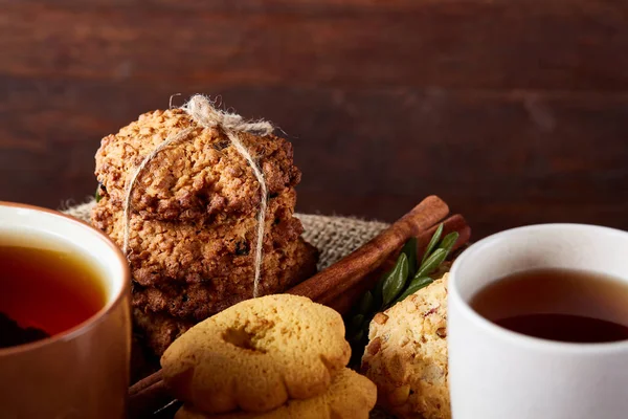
the shortbread cookie located at (258, 355) depth (from camera)	44.2 cm
camera range to the spot at pixel (71, 282)	44.1 cm
the stack of cookies located at (199, 220) distance from lens	50.4 cm
